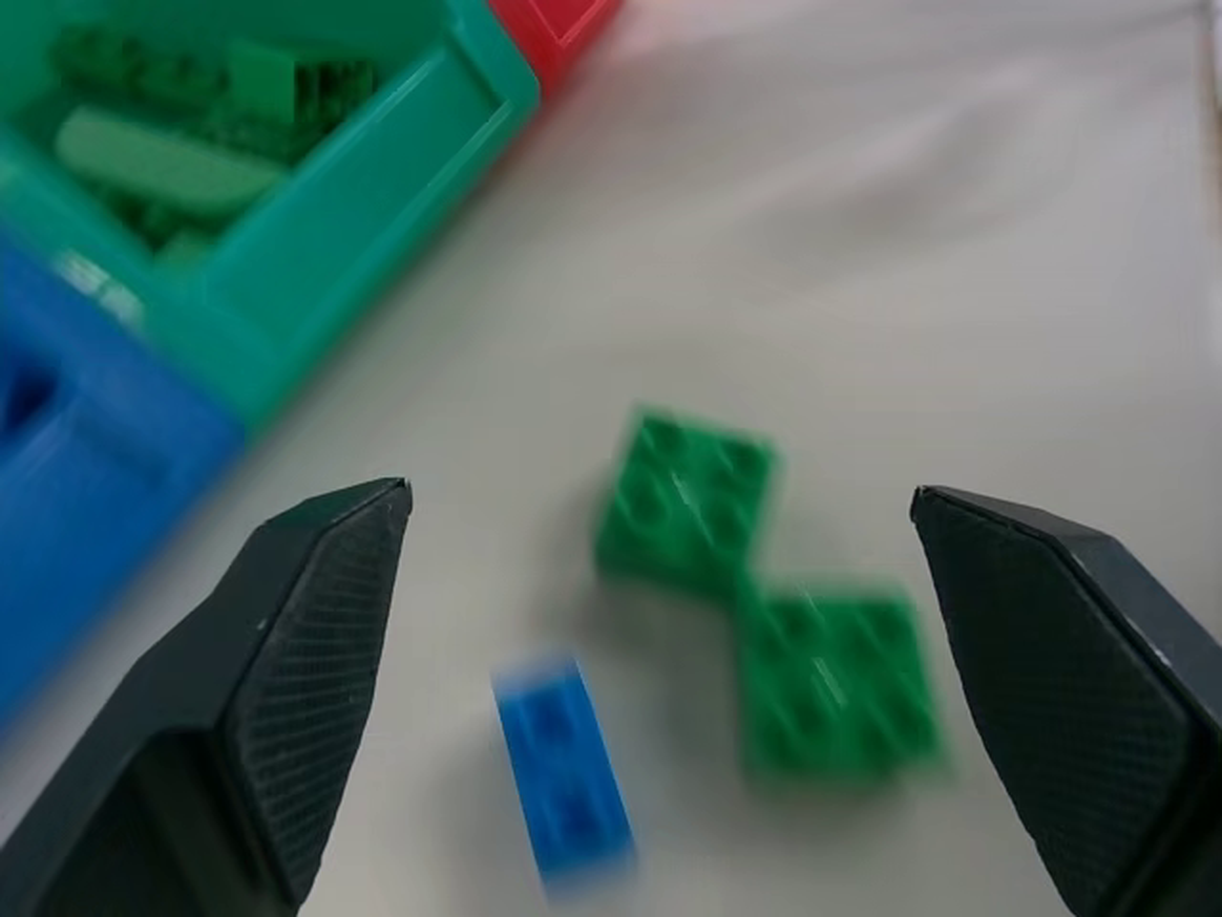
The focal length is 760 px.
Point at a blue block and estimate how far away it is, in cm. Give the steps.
Location: (558, 770)
Endpoints: (532, 667), (592, 876)
Size in pixels = √((592 - 532)² + (876 - 667)²) = 217 px
Actual size ≈ 3.6 cm
Depth = focal length × actual size / size in pixels = 760 × 3.6 / 217 = 12.6 cm
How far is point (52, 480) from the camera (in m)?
0.134
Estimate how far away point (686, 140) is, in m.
0.236
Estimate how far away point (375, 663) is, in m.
0.090
